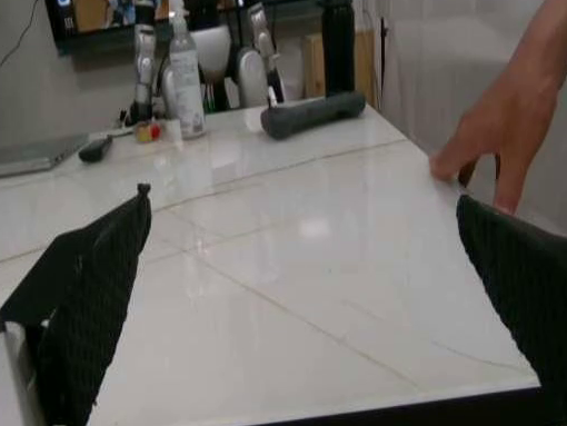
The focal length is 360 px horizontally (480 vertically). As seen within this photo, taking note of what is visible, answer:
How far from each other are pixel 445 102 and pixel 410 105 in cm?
29.5

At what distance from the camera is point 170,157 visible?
661mm

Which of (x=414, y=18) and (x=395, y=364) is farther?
(x=414, y=18)

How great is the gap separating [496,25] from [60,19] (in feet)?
7.784

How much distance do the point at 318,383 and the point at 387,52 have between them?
198.1 centimetres

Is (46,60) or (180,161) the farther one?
(46,60)

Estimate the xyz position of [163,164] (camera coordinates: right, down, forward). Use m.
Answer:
(-0.218, -0.067, 0.641)

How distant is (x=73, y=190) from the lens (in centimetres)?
58.0

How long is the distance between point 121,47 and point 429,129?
1.946 meters

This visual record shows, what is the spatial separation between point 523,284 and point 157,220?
0.425 meters

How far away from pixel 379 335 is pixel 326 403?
2.49 inches

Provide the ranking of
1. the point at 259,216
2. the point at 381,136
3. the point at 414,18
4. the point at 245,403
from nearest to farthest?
the point at 245,403 → the point at 259,216 → the point at 381,136 → the point at 414,18

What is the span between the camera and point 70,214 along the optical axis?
50.3cm

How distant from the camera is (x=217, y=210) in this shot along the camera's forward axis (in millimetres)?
461

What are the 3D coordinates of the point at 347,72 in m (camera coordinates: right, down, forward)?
(0.143, -0.236, 0.801)

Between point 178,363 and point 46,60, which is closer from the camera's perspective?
point 178,363

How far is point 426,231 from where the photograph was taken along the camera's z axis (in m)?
0.372

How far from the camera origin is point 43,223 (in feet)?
1.607

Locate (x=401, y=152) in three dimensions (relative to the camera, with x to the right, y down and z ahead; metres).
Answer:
(0.180, -0.069, 0.550)

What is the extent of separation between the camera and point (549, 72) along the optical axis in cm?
33.8

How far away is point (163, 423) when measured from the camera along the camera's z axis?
227mm

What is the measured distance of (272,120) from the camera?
0.658 metres

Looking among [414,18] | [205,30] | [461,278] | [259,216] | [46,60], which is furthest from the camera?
[46,60]
